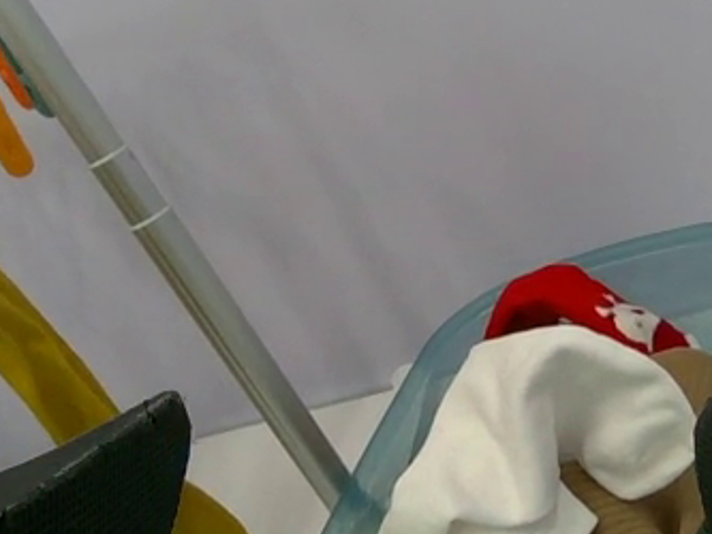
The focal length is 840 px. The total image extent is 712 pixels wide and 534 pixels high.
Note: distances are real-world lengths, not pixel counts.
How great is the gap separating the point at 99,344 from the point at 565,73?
47.0 cm

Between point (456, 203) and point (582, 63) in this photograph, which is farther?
point (456, 203)

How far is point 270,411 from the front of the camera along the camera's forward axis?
1.531 ft

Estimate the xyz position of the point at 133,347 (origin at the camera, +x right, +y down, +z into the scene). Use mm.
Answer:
(-195, 73, 767)

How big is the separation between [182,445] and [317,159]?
50.3cm

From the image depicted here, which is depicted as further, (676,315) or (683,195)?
(683,195)

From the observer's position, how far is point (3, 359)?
0.41m

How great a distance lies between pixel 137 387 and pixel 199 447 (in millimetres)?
79

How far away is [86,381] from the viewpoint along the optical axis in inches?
17.25

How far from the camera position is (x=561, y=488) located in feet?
1.19

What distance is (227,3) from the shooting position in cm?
60.3

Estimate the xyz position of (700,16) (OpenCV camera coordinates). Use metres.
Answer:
(0.224, -0.164, 0.533)

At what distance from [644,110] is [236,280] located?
350 millimetres

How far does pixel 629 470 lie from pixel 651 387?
45mm

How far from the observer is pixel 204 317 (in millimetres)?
446

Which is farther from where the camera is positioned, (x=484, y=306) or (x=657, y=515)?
(x=484, y=306)

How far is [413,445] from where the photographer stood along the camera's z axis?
1.656ft

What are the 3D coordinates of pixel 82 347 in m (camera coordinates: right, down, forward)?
(-0.241, 0.073, 0.773)

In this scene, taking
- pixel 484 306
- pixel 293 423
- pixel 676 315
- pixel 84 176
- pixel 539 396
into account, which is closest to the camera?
pixel 539 396

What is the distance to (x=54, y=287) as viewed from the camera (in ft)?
2.48

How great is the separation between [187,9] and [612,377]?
1.362 ft

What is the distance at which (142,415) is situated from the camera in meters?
0.14

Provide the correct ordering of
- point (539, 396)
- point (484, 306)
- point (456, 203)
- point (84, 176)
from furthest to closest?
point (84, 176), point (456, 203), point (484, 306), point (539, 396)
